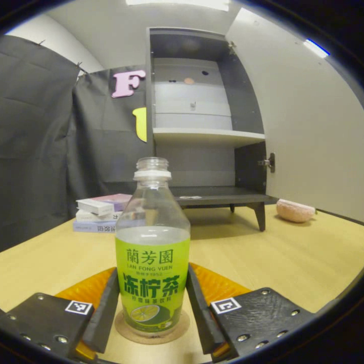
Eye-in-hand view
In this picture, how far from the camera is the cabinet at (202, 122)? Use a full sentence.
The z-distance from the camera to the cabinet at (202, 122) is 73.2cm.
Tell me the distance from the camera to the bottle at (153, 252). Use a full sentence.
From where the picture was taken, the bottle at (153, 252) is about 9.7cm away.
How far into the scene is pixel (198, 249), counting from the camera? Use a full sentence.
Along the camera's viewing axis, pixel (198, 249) is 39.7cm out.
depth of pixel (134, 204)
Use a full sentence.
Relative to the camera, pixel (134, 204) sits at a depth of 11.5cm.
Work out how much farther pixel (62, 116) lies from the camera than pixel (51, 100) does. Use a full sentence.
From the camera, pixel (62, 116) is more distant than pixel (51, 100) by 14.5cm.
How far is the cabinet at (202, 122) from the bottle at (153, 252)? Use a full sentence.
Taking depth into account, the cabinet at (202, 122) and the bottle at (153, 252) are 75.1cm apart.
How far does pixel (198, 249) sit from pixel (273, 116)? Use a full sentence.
The direct distance between pixel (273, 116) and pixel (198, 249) works out to 47.9cm.
